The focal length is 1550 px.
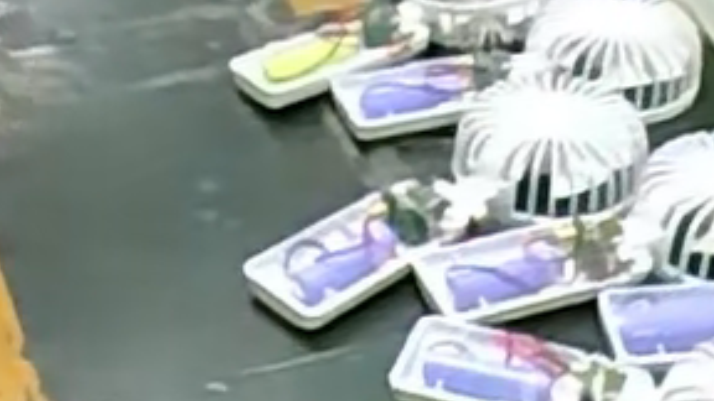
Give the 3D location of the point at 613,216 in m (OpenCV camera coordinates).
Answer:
(0.109, 0.007, 0.658)

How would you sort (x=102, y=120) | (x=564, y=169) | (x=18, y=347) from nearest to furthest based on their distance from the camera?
(x=18, y=347)
(x=564, y=169)
(x=102, y=120)

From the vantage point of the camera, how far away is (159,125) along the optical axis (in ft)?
2.459

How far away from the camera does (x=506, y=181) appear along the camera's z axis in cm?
68.3

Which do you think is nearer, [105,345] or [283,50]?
[105,345]

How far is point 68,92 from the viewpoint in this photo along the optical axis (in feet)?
2.517

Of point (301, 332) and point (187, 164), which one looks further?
point (187, 164)

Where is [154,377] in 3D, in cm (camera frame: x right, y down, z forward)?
(-7.8, 6.9, 61.0)

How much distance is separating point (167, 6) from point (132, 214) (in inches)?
6.57

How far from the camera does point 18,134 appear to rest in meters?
0.758

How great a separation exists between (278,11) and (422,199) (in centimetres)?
19.2

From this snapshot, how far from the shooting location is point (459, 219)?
67.0 cm

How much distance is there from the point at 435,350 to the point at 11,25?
331 mm

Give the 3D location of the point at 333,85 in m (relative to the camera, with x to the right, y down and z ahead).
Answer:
(-0.011, -0.054, 0.743)

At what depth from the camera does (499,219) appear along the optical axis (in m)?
0.672

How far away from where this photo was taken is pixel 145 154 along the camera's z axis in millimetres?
733

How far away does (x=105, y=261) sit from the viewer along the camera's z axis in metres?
0.678

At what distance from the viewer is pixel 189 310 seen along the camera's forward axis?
0.644 metres

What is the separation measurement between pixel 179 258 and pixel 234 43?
164 millimetres

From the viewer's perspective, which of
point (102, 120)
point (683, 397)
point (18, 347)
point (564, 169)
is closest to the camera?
point (683, 397)

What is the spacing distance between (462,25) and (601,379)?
0.257 m

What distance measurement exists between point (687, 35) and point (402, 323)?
0.783 feet

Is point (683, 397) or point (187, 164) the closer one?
point (683, 397)
